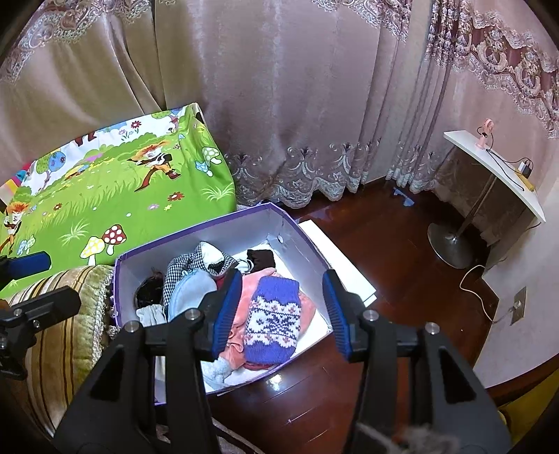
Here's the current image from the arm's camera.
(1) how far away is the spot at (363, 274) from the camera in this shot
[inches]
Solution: Approx. 40.7 inches
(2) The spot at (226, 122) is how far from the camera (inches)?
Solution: Approx. 29.2 inches
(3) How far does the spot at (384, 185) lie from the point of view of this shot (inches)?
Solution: Approx. 64.0 inches
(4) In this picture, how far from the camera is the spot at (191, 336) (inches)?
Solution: Approx. 2.6 inches
